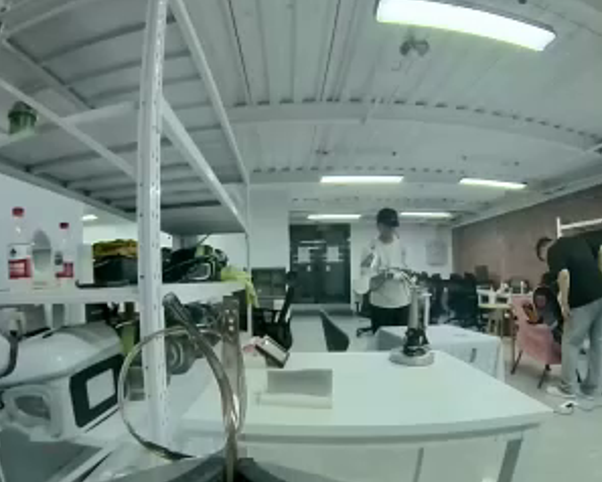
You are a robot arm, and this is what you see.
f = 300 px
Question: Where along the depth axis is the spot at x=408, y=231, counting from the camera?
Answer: 5.0 meters.

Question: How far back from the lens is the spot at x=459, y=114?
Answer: 3.3 meters.

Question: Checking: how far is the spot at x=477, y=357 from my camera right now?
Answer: 1.7 meters.

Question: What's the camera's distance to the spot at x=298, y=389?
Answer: 0.6 meters.

